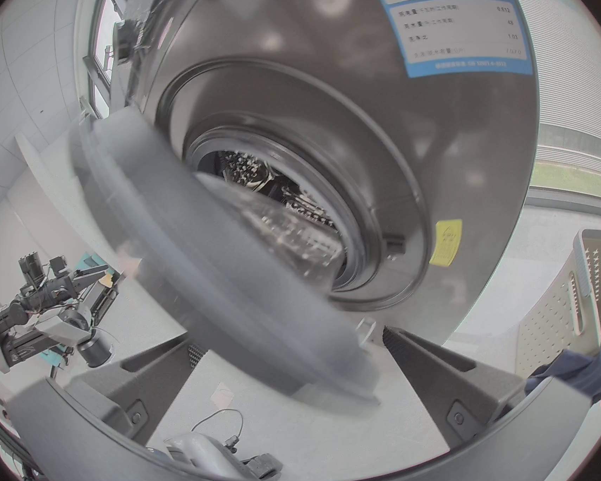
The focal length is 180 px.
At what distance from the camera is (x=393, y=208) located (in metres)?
0.13

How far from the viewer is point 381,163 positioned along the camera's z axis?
0.358ft

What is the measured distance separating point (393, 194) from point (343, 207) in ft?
0.16

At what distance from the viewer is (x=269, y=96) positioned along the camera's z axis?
4.18 inches

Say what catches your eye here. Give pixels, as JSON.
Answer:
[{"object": "drum", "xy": [286, 199]}]

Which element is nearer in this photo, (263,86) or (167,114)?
(263,86)

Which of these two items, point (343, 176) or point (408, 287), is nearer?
point (343, 176)

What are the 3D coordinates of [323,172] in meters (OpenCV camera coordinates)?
(0.019, -0.056, 0.144)

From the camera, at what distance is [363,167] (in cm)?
12.0

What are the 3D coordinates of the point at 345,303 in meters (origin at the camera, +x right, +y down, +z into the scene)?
(0.084, 0.118, 0.333)

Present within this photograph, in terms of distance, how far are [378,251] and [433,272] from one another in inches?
2.30

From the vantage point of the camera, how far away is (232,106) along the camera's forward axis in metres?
0.13

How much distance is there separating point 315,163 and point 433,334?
325mm

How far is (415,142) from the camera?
85 millimetres

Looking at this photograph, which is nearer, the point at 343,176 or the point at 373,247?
the point at 343,176

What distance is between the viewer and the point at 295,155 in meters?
0.14

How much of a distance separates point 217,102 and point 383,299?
1.013 ft

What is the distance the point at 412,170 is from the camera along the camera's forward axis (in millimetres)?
99
